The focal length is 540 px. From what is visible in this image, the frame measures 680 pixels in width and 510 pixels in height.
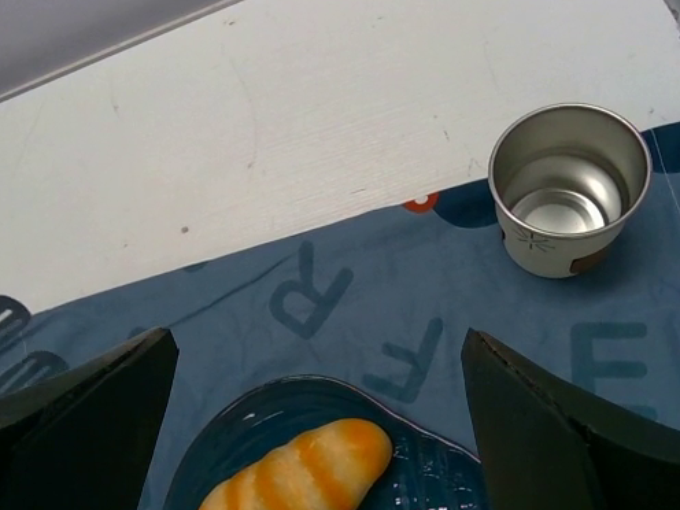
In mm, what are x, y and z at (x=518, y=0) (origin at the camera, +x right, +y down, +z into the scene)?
(139, -197, 424)

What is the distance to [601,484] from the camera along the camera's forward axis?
0.076 metres

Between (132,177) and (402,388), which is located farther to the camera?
(132,177)

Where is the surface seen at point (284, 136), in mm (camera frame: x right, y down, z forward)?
(-45, -96, 440)

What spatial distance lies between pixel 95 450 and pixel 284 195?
0.333 meters

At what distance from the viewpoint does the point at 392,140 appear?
410 millimetres

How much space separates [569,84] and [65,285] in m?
0.425

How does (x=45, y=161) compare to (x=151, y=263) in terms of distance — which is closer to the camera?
(x=151, y=263)

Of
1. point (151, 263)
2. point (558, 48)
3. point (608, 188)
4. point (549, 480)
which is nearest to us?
point (549, 480)

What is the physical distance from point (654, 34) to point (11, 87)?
0.610 m

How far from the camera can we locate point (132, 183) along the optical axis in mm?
468

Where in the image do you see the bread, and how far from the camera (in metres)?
(292, 488), 0.291 metres

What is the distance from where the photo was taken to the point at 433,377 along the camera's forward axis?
13.06 inches

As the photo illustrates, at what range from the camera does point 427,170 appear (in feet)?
1.287

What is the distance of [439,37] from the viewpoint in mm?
433

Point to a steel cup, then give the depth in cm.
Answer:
[569, 206], 34.2 cm

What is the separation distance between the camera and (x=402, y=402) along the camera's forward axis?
33.1cm

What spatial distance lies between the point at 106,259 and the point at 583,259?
0.362m

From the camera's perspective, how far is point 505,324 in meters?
0.333
